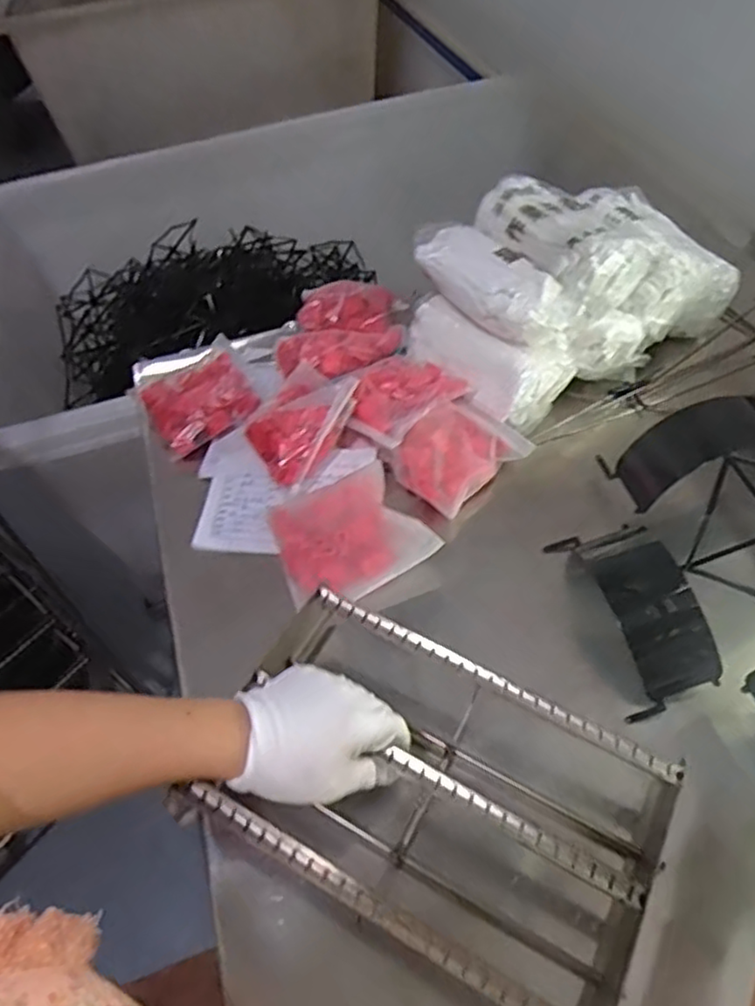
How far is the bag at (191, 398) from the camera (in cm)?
79.5
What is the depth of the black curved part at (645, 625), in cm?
59.7
